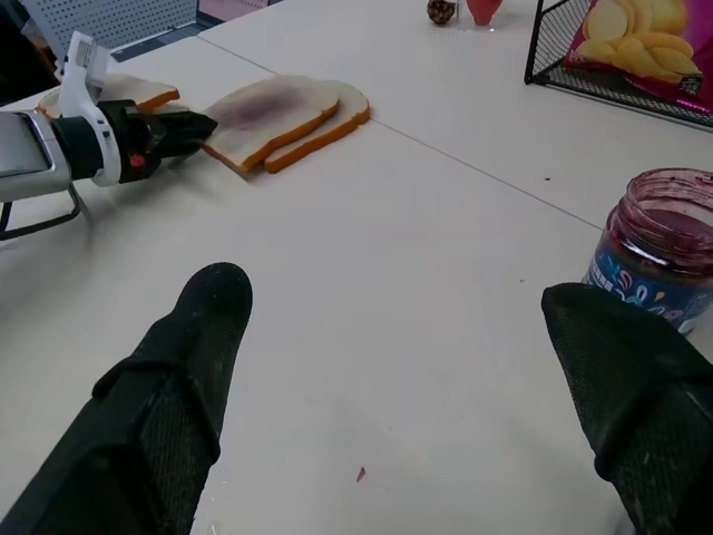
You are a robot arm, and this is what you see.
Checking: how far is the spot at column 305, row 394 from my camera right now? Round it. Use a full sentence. From the look of it, the spot at column 305, row 394 is 23 cm from the camera.
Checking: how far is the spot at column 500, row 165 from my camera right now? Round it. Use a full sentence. From the look of it, the spot at column 500, row 165 is 35 cm from the camera.
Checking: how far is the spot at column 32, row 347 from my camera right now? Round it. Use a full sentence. From the look of it, the spot at column 32, row 347 is 28 cm from the camera.
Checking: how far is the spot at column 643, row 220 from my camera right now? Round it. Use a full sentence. From the look of it, the spot at column 643, row 220 is 19 cm from the camera.
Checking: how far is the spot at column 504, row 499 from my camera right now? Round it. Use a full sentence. From the look of it, the spot at column 504, row 499 is 19 cm from the camera.
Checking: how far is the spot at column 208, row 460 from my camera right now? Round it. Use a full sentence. From the look of it, the spot at column 208, row 460 is 8 cm from the camera.
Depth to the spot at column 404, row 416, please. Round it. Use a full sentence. From the lens, the spot at column 404, row 416 is about 22 cm away.
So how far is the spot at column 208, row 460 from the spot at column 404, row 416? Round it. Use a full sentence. As the crow flies, the spot at column 208, row 460 to the spot at column 404, row 416 is 16 cm.
